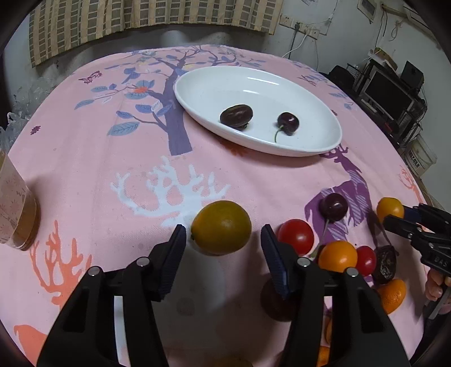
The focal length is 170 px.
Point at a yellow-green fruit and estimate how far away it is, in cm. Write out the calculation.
Position in the image: (221, 228)
Edges: (192, 237), (249, 218)
Apparent size = √((249 - 192)² + (237 - 218)²) = 60 px
Real size ≈ 4.0 cm
Depth = focal length · real size / apparent size = 170 · 4.0 / 60 = 11.3 cm
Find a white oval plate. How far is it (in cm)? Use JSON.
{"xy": [204, 91], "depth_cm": 24.5}
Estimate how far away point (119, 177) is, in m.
0.14
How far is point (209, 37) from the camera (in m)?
0.71
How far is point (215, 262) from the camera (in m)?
0.12
